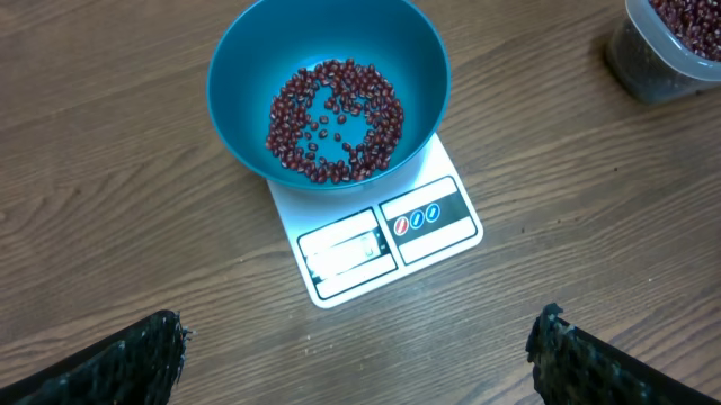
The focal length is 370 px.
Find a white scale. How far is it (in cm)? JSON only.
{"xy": [372, 232], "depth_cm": 30.2}
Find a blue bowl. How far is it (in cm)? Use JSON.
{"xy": [288, 34], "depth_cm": 29.7}
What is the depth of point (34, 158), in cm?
35.4
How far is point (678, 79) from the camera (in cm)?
29.4
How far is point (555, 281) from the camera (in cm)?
30.4
